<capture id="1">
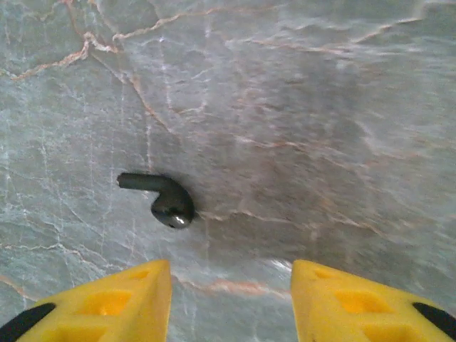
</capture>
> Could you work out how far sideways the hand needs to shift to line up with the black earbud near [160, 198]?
1.0 inches left
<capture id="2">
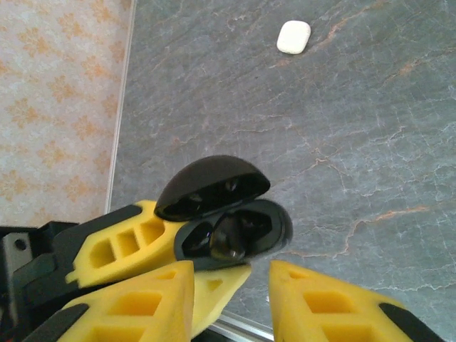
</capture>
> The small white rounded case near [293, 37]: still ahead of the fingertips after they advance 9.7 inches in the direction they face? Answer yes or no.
yes
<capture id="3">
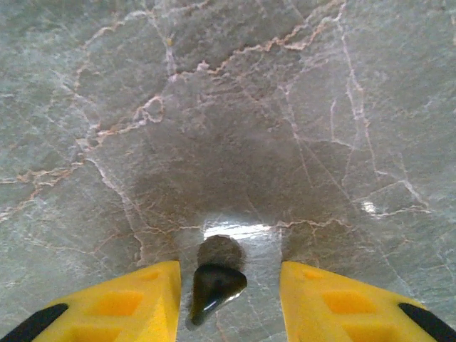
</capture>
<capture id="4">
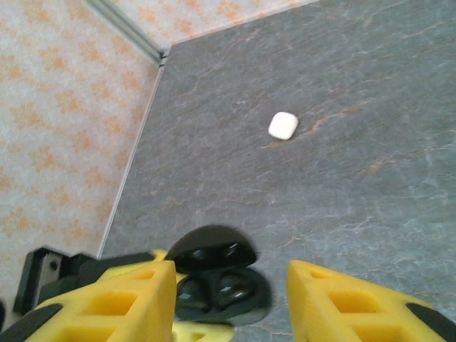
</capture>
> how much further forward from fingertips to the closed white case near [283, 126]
14.9 inches
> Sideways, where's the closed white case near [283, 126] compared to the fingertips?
3.4 inches right
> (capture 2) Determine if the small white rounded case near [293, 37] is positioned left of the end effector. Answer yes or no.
no
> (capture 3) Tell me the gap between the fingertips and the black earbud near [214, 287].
0.4 inches
